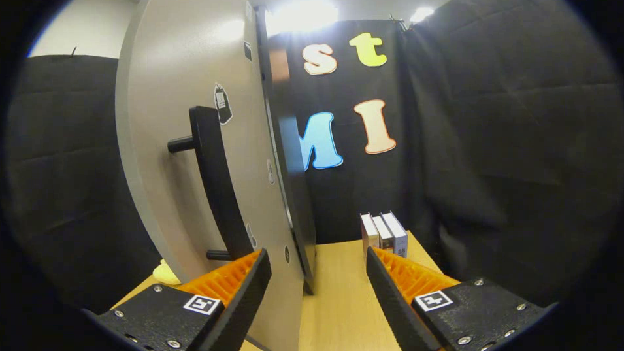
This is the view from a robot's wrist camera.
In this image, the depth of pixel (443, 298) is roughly 6.6 cm.
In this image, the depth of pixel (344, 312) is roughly 45.2 cm.
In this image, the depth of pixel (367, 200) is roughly 98.1 cm.
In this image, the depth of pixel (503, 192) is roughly 52.0 cm.
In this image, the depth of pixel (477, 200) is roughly 64.7 cm.
